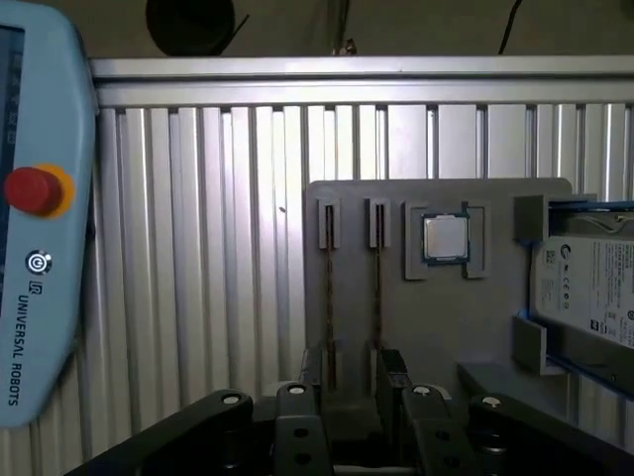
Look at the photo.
Of the CPU near 445,239 and the silver hard drive near 594,288, the more distant from the viewpoint is the CPU.
The 3D distance between the teach pendant near 40,249 and the CPU near 445,239 comes to 286 mm.
The image puts the grey fixture tray near 446,338 at a depth of 305 mm.
